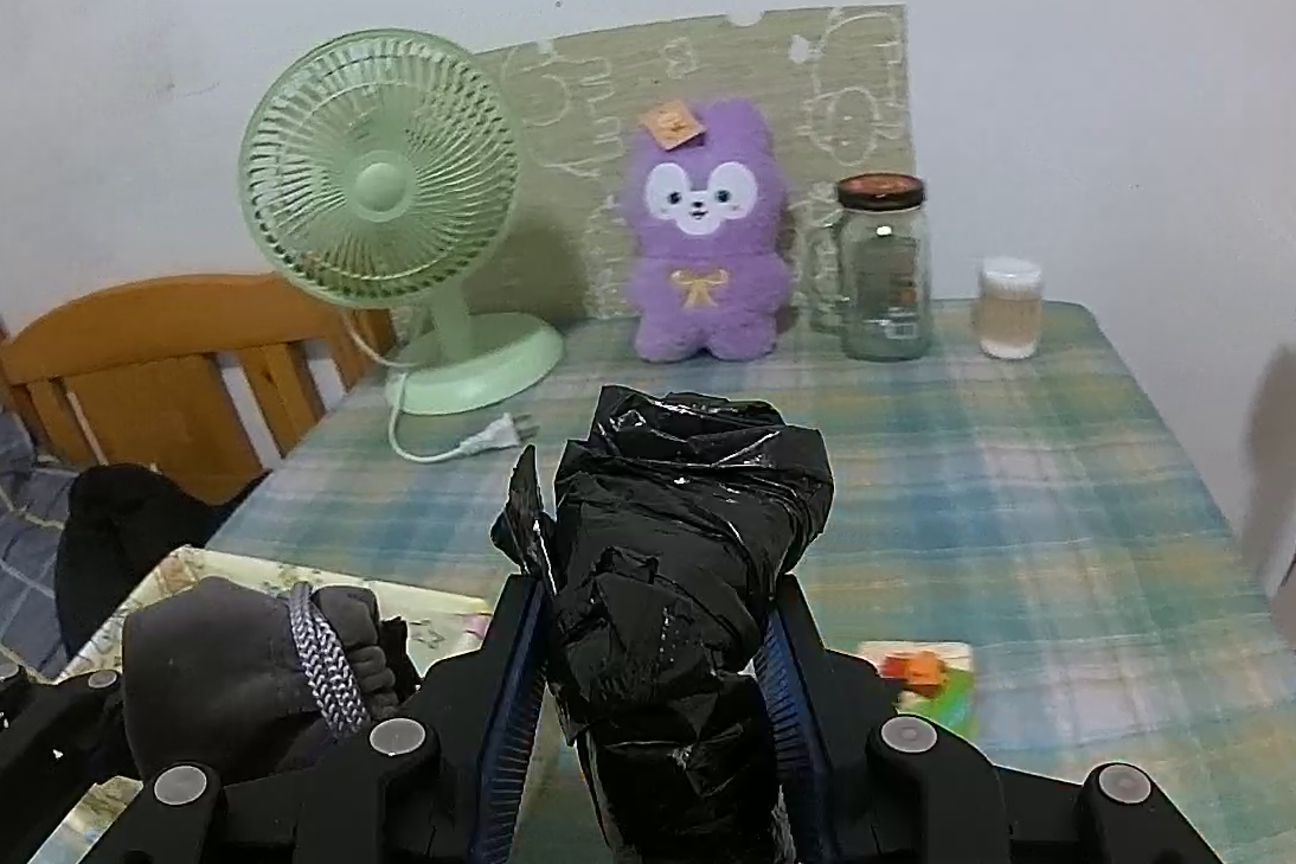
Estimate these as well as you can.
Prompt: If the purple plush toy near column 711, row 279 had to go to where the black plastic bag near column 691, row 504 is, what would the move be in the camera's left/right, up/down and forward/back directions?
A: right by 43 mm / down by 121 mm / back by 468 mm
B: right by 43 mm / up by 121 mm / back by 468 mm
C: left by 43 mm / down by 121 mm / back by 468 mm
D: left by 43 mm / up by 121 mm / back by 468 mm
Response: C

Prompt: Does the purple plush toy near column 711, row 279 have a width smaller than 63 mm?
A: Yes
B: No
Response: B

